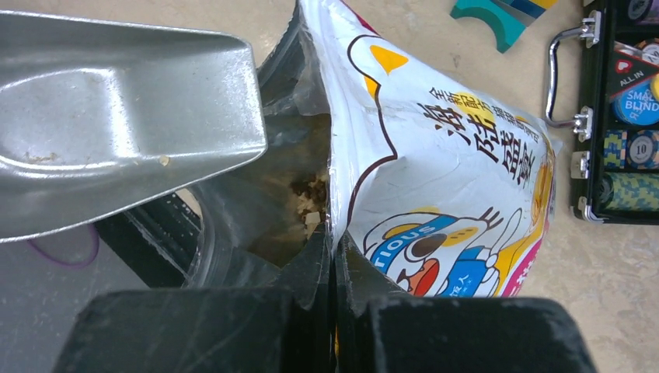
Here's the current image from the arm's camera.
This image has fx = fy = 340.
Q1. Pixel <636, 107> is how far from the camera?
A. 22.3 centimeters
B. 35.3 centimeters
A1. B

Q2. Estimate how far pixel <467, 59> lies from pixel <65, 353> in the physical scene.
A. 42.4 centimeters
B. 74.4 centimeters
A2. A

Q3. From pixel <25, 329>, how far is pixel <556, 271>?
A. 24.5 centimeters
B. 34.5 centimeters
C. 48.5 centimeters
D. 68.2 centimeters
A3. D

